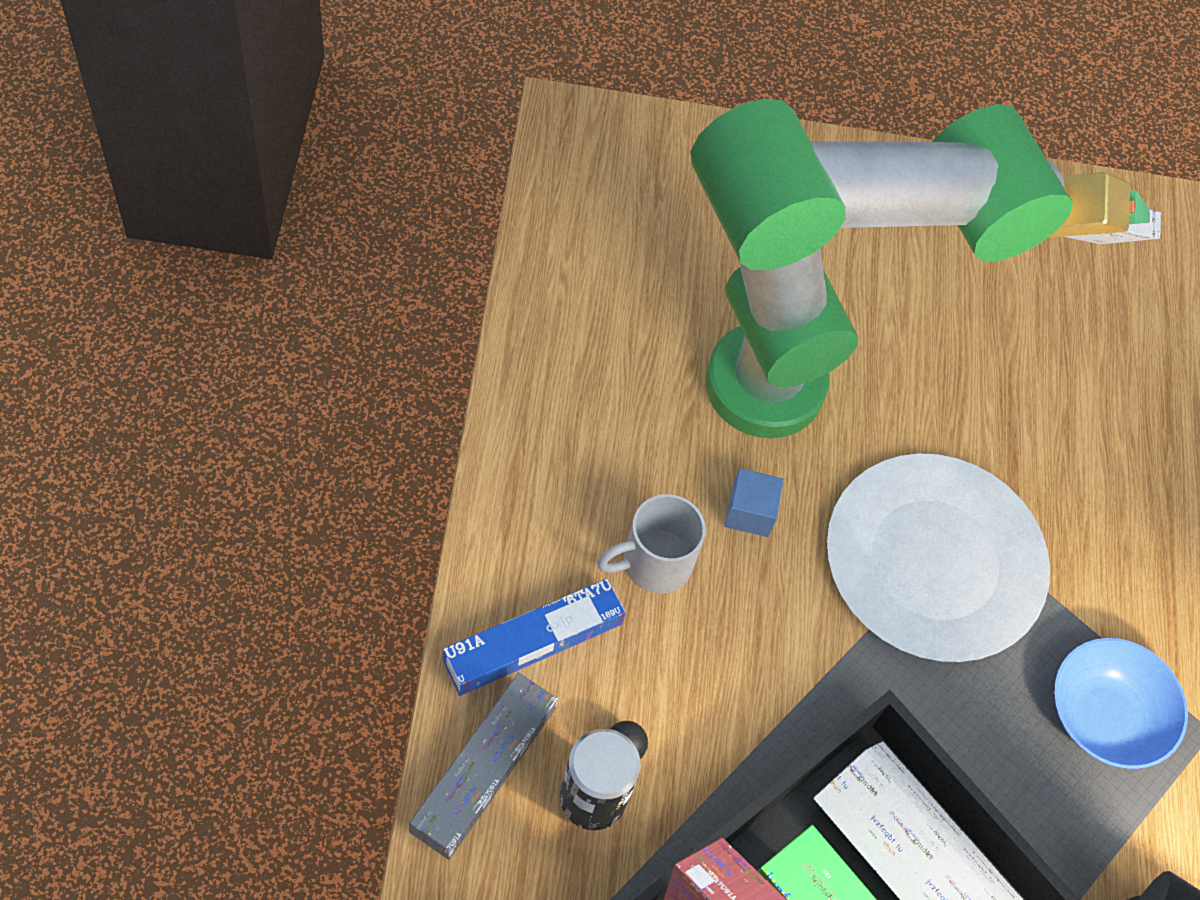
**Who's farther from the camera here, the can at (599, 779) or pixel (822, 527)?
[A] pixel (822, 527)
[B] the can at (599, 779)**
[A]

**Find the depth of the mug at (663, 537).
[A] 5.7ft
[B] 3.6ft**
[A]

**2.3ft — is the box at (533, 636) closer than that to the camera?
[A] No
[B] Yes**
[A]

